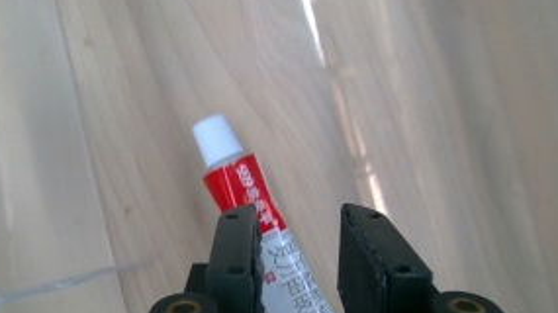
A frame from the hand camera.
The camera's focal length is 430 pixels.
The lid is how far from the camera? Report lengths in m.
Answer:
0.15 meters
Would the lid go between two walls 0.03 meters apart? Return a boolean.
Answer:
true
